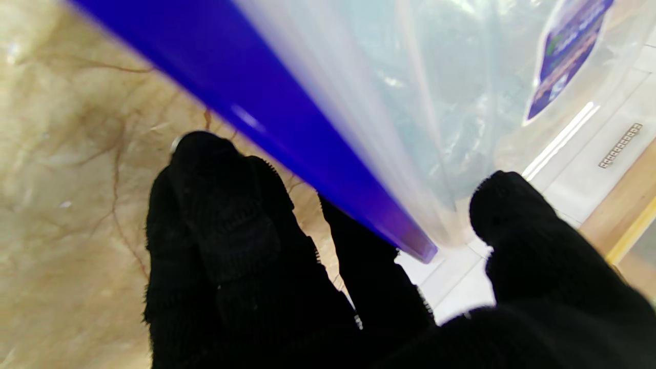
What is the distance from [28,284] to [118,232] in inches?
1.40

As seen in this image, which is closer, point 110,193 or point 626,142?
point 110,193

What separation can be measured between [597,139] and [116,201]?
1.571ft

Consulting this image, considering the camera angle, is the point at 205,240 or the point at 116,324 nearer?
the point at 205,240

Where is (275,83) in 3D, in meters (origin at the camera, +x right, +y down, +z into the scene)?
(-0.011, -0.021, 0.057)

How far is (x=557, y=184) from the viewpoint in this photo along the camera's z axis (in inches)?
12.92

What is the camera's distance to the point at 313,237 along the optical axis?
21.3 cm

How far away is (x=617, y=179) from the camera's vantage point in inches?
12.16

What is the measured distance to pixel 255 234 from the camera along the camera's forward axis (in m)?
0.075

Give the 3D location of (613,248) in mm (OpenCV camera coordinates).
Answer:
(286, 65, 276)

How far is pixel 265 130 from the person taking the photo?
6.0cm

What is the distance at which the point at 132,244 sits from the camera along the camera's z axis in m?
0.125

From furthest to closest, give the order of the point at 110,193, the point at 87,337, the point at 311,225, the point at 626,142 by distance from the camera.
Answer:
the point at 626,142 > the point at 311,225 > the point at 87,337 > the point at 110,193

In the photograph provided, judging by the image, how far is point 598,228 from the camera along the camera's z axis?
291 mm

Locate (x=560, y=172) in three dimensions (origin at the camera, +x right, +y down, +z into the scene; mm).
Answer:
(281, -13, 334)

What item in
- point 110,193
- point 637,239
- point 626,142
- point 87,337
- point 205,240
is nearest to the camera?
point 205,240

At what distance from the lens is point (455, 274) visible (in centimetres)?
31.6

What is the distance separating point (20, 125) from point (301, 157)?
0.086 meters

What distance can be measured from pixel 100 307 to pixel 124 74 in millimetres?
114

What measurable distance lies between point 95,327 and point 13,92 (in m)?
0.119

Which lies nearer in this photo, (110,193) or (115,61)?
(115,61)

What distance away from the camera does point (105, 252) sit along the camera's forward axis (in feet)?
0.391

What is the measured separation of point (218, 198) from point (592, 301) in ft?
0.315
